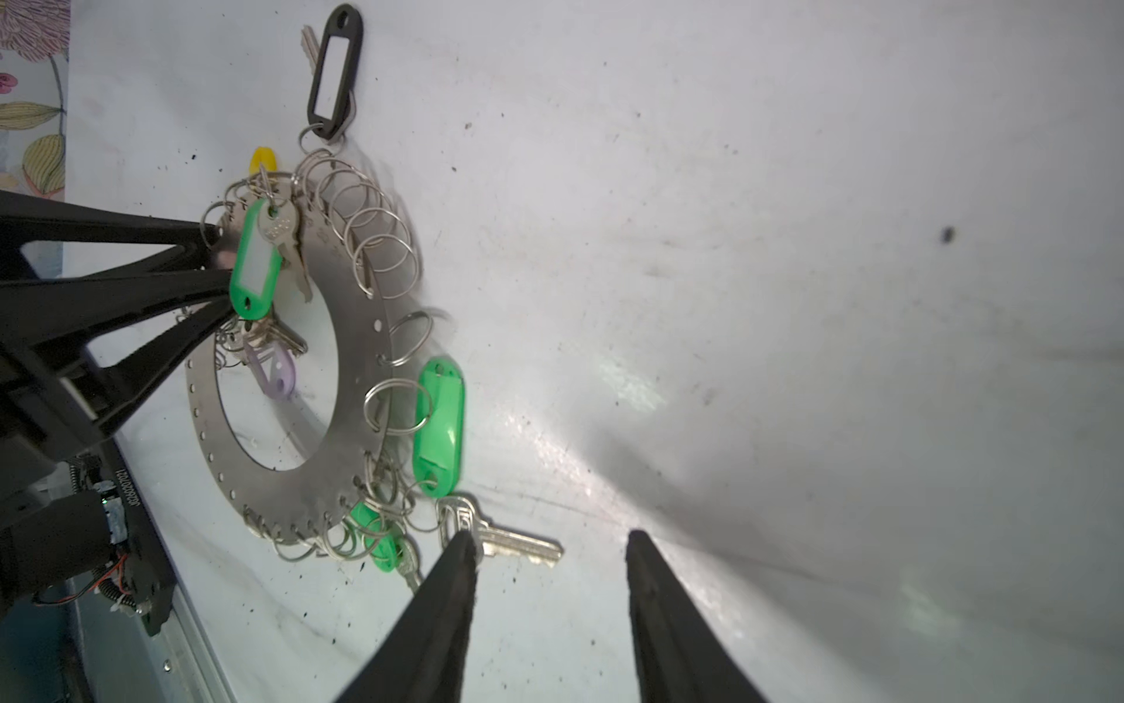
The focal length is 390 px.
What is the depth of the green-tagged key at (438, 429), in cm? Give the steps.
True size ~ 4.9 cm
Edge pixels: (433, 497), (444, 357)
Size in pixels = sqrt((444 - 433)**2 + (497 - 357)**2) = 140 px
Distance from the camera = focal length * true size / size in pixels = 390 * 4.9 / 140 = 13.7 cm
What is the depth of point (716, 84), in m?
0.093
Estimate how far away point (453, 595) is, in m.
0.076
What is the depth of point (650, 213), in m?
0.103
